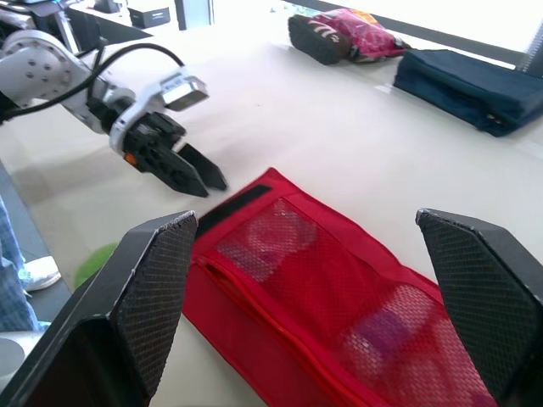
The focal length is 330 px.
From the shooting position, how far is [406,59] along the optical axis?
572 millimetres

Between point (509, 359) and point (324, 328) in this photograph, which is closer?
point (509, 359)

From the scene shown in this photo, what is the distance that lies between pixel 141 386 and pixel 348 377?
198mm

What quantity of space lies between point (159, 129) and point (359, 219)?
0.231 m

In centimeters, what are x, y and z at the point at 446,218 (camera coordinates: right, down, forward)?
(4.7, 0.4, 8.8)

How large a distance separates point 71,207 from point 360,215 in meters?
0.312

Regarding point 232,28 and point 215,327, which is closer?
point 215,327

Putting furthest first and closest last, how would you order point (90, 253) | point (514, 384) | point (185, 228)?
point (90, 253)
point (185, 228)
point (514, 384)

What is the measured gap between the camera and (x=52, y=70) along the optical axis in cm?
32.3

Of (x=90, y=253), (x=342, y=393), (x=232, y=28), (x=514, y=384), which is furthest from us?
(x=232, y=28)

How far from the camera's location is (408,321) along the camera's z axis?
0.262 m

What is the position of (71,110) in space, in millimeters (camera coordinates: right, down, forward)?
(-220, -101, 360)

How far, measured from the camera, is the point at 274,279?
0.287 metres

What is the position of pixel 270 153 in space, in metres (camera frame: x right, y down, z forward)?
(-0.003, -0.064, 0.429)

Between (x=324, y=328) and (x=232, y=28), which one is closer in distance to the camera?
(x=324, y=328)

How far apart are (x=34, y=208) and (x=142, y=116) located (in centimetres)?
15.8

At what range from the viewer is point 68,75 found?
33.5cm

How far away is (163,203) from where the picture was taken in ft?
1.186

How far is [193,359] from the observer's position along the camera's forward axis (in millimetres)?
247

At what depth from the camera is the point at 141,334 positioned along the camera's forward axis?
0.064 meters

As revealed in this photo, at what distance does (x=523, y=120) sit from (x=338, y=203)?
13.30 inches

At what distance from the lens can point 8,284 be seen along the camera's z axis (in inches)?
28.51

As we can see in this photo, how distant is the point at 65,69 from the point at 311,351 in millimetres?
350
